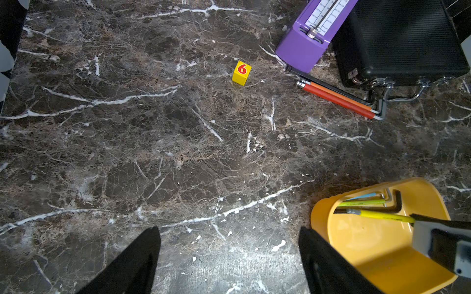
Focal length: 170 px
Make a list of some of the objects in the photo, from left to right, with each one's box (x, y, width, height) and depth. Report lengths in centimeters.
yellow number cube: [232, 61, 20, 25]; 33.2 cm
purple metronome: [275, 0, 83, 73]; 33.6 cm
yellow plastic container: [311, 178, 146, 116]; 32.7 cm
black case: [333, 0, 137, 88]; 36.9 cm
yellow hex key: [347, 209, 68, 14]; 29.4 cm

